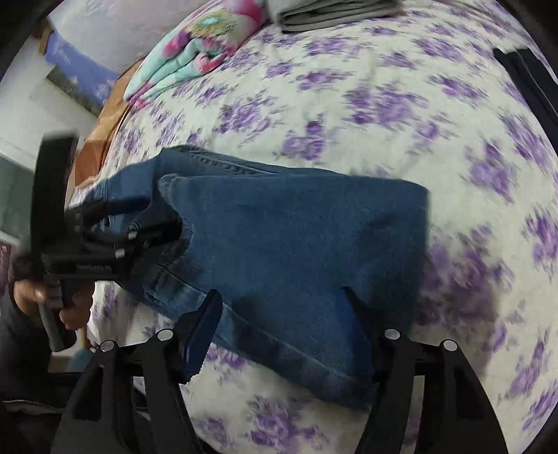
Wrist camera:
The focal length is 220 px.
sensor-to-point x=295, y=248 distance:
5.0 inches
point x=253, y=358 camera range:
5.0 inches
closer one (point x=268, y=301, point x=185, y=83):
point x=268, y=301
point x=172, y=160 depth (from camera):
7.8 inches
